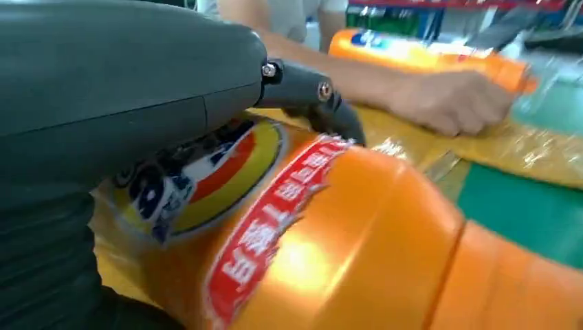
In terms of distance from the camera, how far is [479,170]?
25.1cm

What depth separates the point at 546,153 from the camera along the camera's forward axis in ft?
0.872

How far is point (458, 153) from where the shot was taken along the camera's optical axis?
0.272 metres

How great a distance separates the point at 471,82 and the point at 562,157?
4.05 inches

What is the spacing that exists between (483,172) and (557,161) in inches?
2.83

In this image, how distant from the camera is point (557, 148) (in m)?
0.273

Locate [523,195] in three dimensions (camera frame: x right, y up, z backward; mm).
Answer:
(174, -22, -223)

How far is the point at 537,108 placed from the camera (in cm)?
35.7

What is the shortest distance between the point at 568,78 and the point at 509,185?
0.357 m

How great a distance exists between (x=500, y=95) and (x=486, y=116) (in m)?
0.025

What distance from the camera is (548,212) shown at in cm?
20.9

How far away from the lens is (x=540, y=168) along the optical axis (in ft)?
0.814

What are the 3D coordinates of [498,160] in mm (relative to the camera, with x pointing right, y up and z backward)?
(179, 6, -258)

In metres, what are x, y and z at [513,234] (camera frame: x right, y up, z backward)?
(0.143, -0.044, -0.192)

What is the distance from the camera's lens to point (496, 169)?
0.252 m

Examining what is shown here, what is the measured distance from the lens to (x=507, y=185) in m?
0.233
